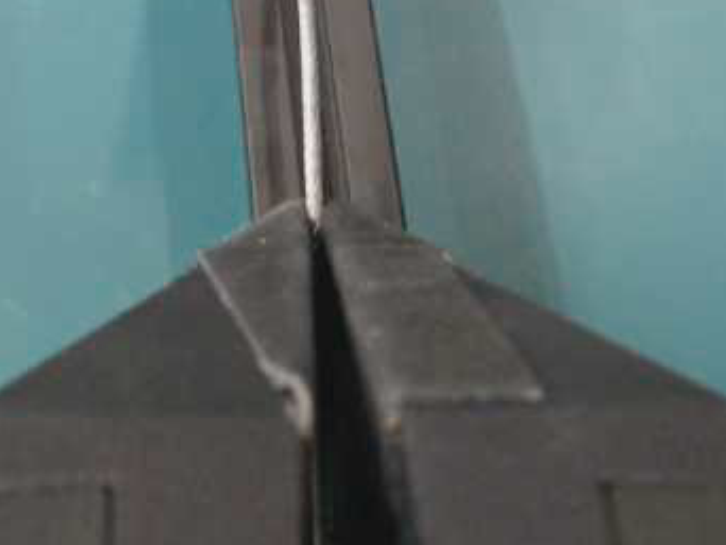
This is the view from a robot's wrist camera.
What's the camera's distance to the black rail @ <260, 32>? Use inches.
7.4 inches.

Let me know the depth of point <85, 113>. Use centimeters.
22.4 centimeters.

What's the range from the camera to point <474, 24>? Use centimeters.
23.6 centimeters.

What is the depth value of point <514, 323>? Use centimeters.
10.6 centimeters.

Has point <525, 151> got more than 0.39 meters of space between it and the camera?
No.

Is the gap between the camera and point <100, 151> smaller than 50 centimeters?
Yes.

